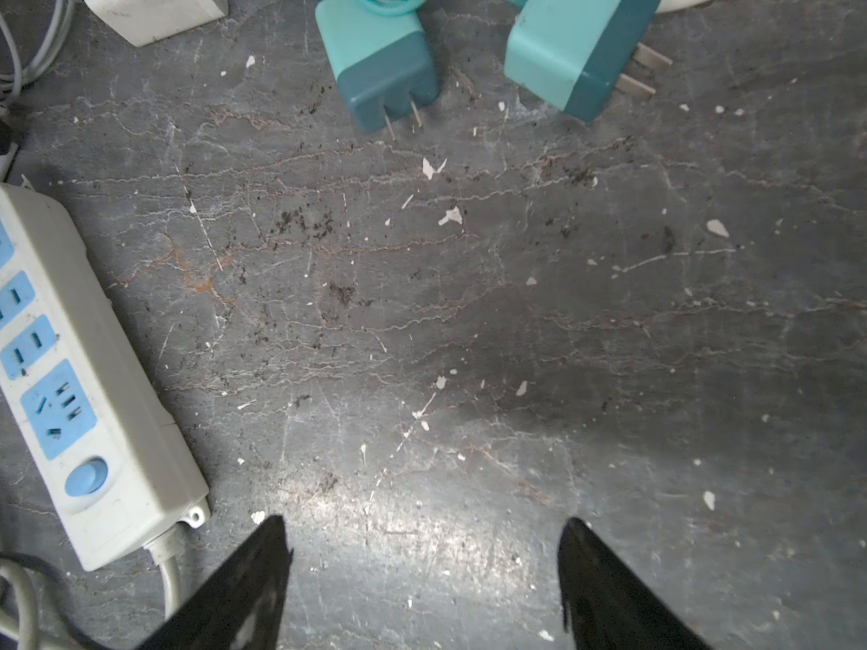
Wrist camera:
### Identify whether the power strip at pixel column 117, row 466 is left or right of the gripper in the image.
left

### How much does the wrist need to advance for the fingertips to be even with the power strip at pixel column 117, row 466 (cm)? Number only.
6.0

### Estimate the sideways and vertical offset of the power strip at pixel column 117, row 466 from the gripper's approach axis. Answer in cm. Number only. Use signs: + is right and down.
-13.8, 4.0

